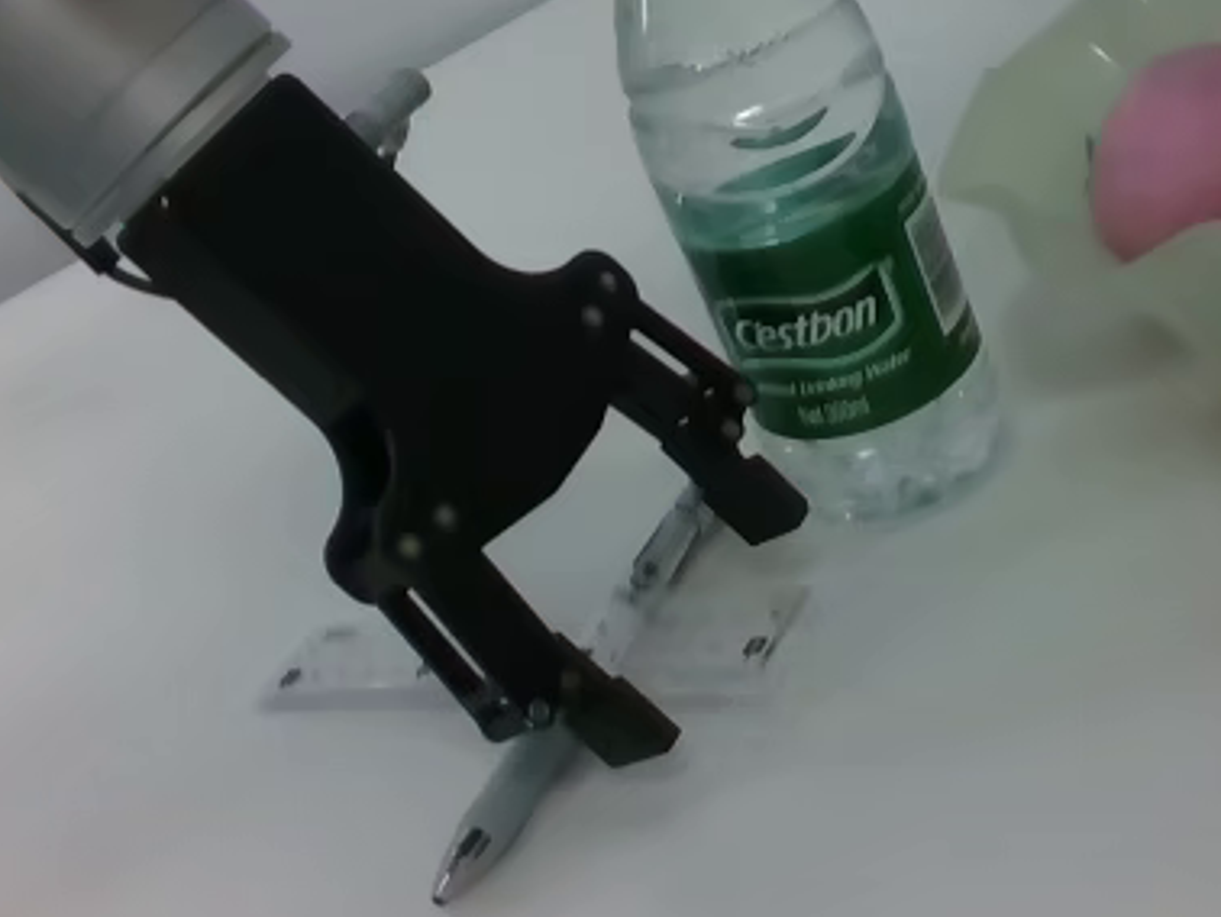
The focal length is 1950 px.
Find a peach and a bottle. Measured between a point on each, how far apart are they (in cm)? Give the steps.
Peach: at (1193, 143), depth ≈ 46.6 cm
Bottle: at (799, 195), depth ≈ 42.3 cm
Gap in the image plane ≈ 9.6 cm
Depth gap = 46.6 − 42.3 = 4.3 cm
Total distance = √(gap in the image plane² + depth gap²) = √(9.6² + 4.3²) = 10.5 cm
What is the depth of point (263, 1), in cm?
88.5
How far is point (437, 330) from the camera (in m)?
0.36
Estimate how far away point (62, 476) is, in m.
0.66
